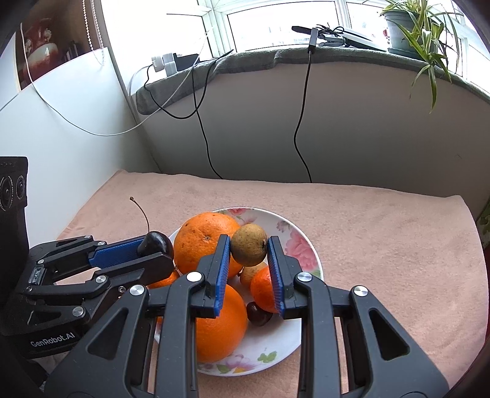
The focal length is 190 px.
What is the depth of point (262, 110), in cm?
34.8
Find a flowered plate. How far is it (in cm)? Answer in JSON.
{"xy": [264, 346], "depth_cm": 11.4}
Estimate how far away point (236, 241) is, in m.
0.114
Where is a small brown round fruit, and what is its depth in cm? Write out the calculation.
Location: (249, 241)
Edges: (248, 224), (248, 266)
Size in pixels = 266 - 224 = 42 px
True size ≈ 2.7 cm
Depth = focal length · true size / size in pixels = 190 · 2.7 / 42 = 12.2 cm
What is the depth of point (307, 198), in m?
0.249
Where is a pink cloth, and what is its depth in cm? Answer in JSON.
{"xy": [348, 232], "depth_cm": 19.5}
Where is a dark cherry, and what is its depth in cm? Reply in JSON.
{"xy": [259, 317], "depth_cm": 13.4}
